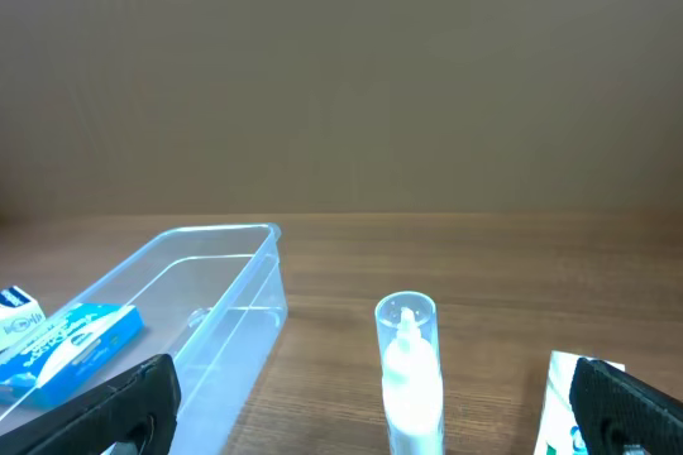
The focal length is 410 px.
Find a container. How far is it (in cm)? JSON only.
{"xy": [200, 279], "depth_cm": 43.0}
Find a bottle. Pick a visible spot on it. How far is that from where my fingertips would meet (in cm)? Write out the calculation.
Where the fingertips would meet: at (384, 376), depth ≈ 9.5 cm
Bottle: at (405, 309), depth ≈ 19.5 cm
Forward = object depth - fingertip depth = 19.5 - 9.5 = 10.0 cm
Right of the fingertips ≈ 0.9 cm
Down from the fingertips ≈ 0.5 cm
Straight-line distance = √(forward² + right² + down²) = √(10.0² + 0.9² + 0.5²) = 10.1 cm
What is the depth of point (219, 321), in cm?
29.1
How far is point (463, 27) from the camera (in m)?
0.494
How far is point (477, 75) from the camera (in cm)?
51.6
